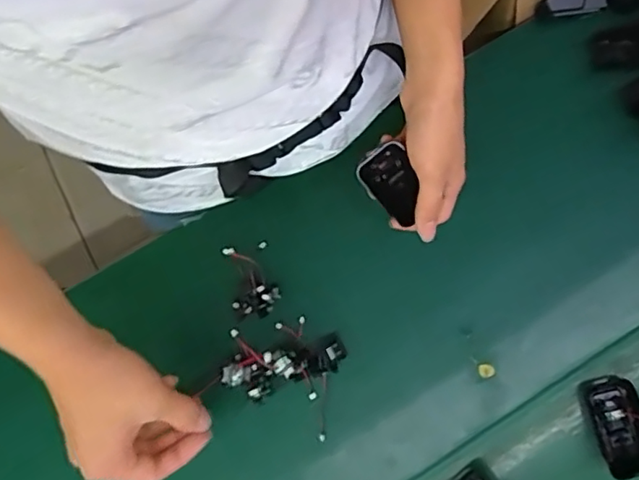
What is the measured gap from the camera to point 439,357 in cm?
50.7

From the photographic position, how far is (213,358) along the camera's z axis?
22.19 inches

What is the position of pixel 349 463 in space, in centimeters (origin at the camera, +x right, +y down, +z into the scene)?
(3.1, 17.9, 50.6)

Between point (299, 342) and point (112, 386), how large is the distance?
0.496 ft

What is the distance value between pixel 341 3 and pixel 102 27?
0.472 feet

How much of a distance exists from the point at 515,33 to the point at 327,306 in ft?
1.06

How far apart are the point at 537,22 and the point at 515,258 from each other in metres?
0.24

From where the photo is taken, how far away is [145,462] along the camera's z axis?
1.553 ft

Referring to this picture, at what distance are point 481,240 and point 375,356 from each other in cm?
13.8

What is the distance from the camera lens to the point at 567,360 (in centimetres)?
48.4

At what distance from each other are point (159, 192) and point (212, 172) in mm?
55

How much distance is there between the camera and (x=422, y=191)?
41.8cm

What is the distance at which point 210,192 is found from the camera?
500mm

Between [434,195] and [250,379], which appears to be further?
[250,379]

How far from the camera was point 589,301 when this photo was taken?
0.47m

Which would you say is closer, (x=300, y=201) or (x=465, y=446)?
(x=465, y=446)

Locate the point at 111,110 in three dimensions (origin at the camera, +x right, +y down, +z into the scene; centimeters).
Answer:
(-11.4, -7.6, 33.8)

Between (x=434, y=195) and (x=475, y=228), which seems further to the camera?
(x=475, y=228)

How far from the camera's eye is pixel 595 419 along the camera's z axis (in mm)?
470

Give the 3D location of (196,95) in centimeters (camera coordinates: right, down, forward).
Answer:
(-6.6, -8.2, 32.3)

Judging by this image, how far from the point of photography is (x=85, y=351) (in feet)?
1.43
